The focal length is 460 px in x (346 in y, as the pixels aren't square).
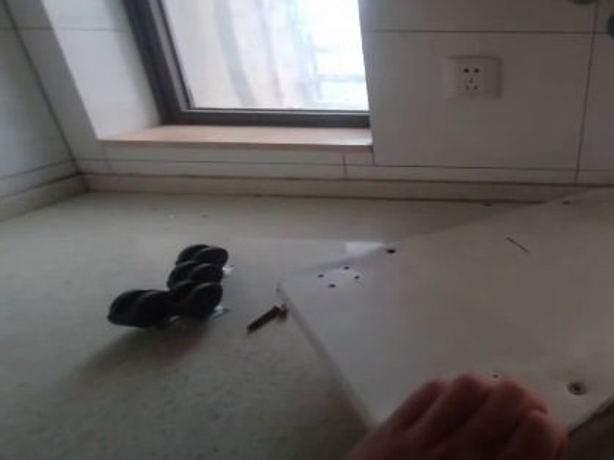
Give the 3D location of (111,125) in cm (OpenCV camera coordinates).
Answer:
(-37.0, -29.2, 110.5)

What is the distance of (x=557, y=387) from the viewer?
0.27 meters

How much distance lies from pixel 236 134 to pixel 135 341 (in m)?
0.55

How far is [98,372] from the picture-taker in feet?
1.81

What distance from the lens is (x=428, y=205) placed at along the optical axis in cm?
82.4

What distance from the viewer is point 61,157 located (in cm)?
109.1

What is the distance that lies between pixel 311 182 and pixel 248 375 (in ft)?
1.67

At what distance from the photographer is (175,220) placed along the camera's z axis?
0.90 m

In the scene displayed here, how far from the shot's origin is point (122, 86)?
1.10m

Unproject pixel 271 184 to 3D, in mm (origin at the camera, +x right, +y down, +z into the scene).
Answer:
(-60, -116, 932)

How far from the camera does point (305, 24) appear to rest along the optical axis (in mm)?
1526

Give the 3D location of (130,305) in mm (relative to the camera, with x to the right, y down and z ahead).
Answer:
(-159, 93, 575)

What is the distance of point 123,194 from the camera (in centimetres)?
108.6

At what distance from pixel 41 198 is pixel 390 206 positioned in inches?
24.53

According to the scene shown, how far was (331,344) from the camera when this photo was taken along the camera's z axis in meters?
0.36
